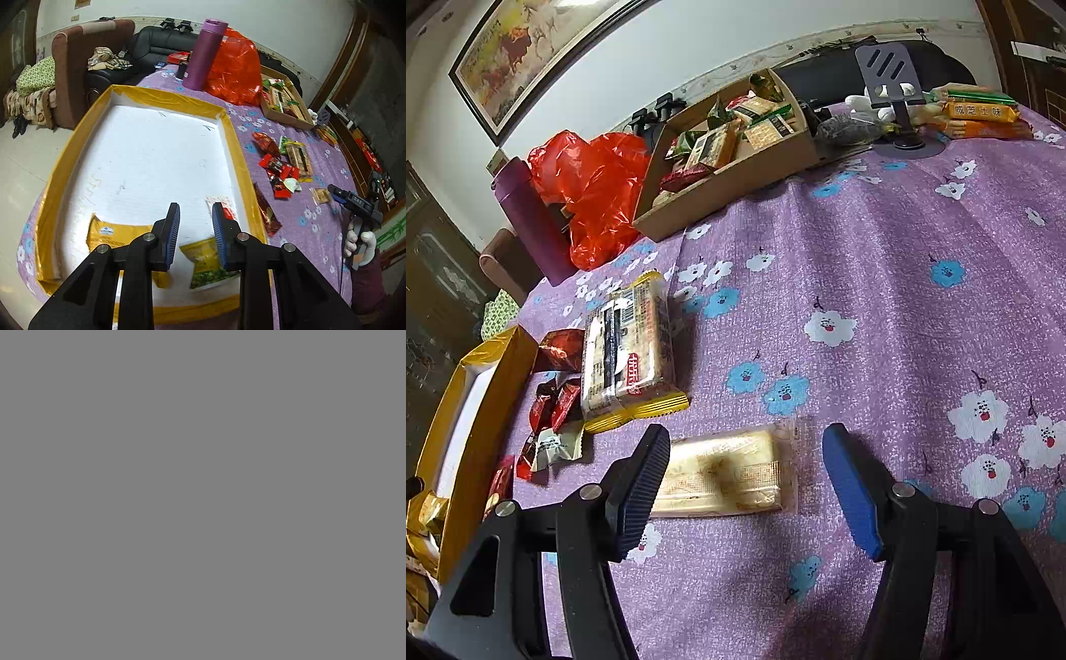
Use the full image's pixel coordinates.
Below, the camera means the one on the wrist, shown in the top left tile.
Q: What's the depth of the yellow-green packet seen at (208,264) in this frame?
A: 12.3 centimetres
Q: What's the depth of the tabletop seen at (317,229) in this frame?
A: 22.3 centimetres
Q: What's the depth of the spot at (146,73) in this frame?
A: 121.0 centimetres
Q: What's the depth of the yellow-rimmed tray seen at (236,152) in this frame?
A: 23.3 centimetres
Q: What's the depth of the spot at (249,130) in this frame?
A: 34.7 centimetres
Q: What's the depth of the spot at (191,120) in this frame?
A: 29.7 centimetres
